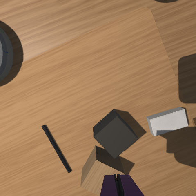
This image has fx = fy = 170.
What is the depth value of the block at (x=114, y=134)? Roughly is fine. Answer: Roughly 20 centimetres
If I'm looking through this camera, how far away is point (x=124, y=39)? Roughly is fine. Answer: Roughly 22 centimetres
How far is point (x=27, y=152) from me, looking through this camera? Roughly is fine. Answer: Roughly 24 centimetres
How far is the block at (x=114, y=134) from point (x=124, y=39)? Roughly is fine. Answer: Roughly 12 centimetres
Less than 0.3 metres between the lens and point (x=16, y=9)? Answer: Yes
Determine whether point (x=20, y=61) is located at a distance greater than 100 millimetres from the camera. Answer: Yes
